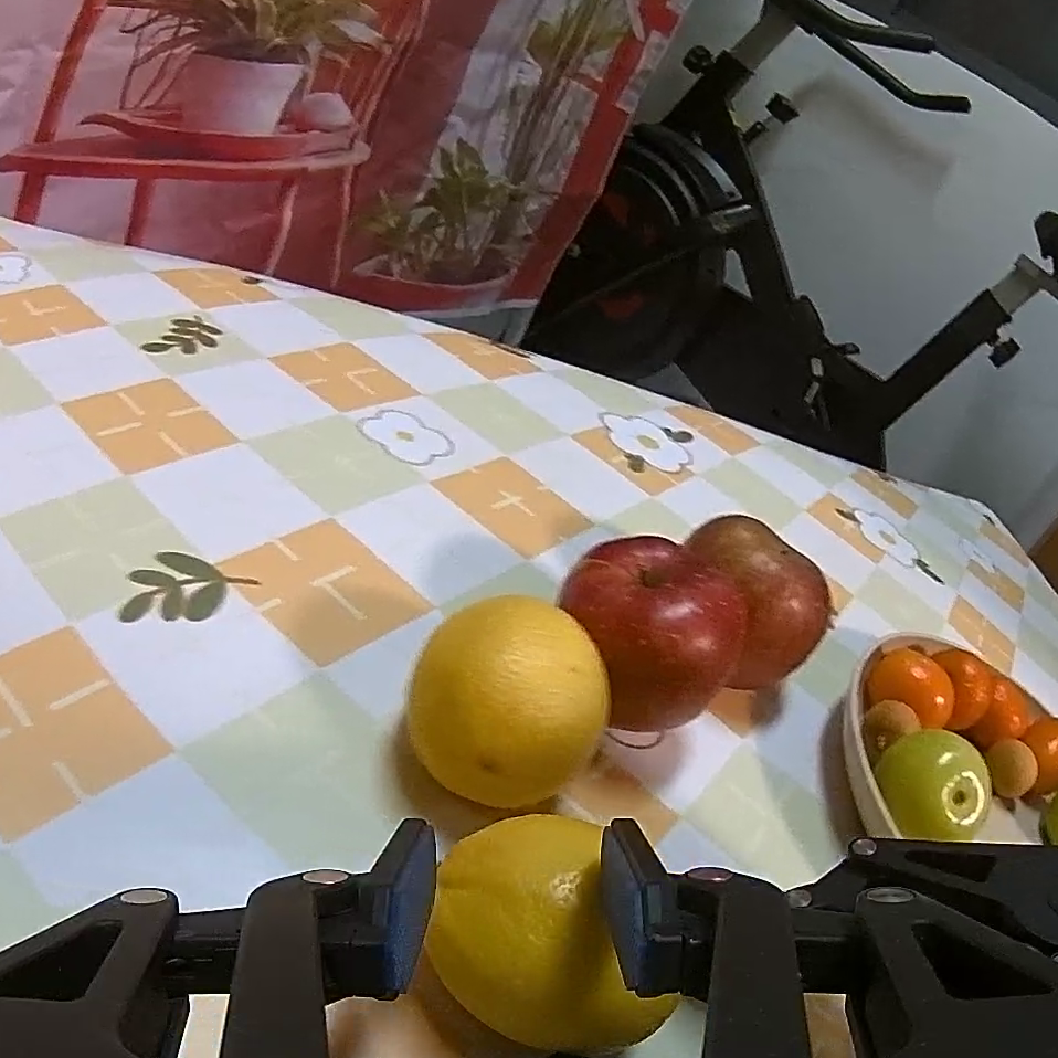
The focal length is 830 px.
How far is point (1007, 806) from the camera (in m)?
0.335
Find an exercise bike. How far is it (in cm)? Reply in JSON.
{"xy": [637, 300], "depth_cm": 134.2}
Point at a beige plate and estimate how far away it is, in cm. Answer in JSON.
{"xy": [1012, 818], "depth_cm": 33.1}
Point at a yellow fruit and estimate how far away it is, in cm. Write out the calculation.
Location: (508, 694)
Opposite edges: (475, 800), (541, 601)
Size in pixels = √((541 − 475)² + (800 − 601)²) = 210 px
Real size ≈ 5.6 cm
Distance = focal length × real size ÷ size in pixels = 830 × 5.6 ÷ 210 = 22.1 cm
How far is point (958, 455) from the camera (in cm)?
136.4
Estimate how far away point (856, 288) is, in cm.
134.7
